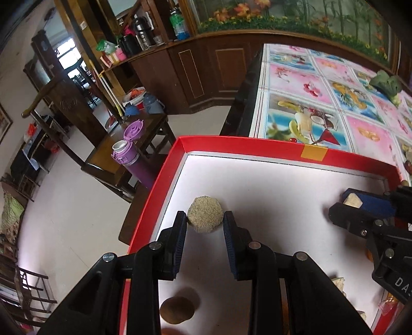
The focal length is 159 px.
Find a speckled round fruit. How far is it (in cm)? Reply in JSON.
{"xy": [205, 218], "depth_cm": 11.7}
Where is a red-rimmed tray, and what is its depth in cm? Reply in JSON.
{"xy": [165, 180], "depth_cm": 14.6}
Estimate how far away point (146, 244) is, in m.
0.124
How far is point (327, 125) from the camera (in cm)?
17.3
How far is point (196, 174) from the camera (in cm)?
16.3
